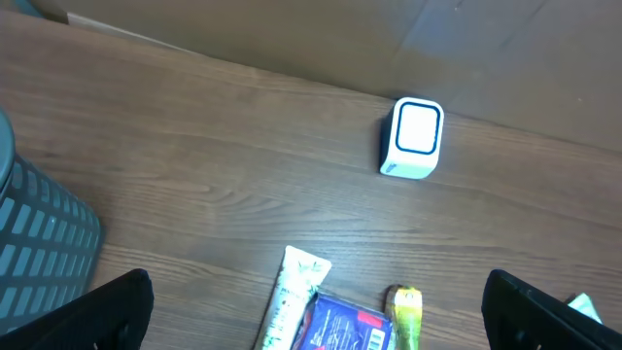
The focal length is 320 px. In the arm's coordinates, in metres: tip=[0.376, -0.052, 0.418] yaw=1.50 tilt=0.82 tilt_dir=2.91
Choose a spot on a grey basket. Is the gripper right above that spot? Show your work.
Grey basket: at (51, 228)
Spot straight below the gripper: (264, 288)
Gap right in the image ≈ -0.236 m
Gap up in the image ≈ 0.055 m
Image right, in the arm's axes = (cos(yaw), sin(yaw)) = (cos(1.50), sin(1.50)) = (0.071, 0.997)
Image up, in the arm's axes = (-sin(yaw), cos(yaw)) = (-0.997, 0.071)
Move = gap right × image right + gap up × image up = -0.236 × (0.071, 0.997) + 0.055 × (-0.997, 0.071) = (-0.072, -0.231) m
Goal = tip + move = (0.376, -0.052) + (-0.072, -0.231) = (0.304, -0.283) m
Length of the move = √((-0.072)² + (-0.231)²) = 0.242 m
Lined up (within 0.02 m)? 0.242 ≥ 0.02, so no
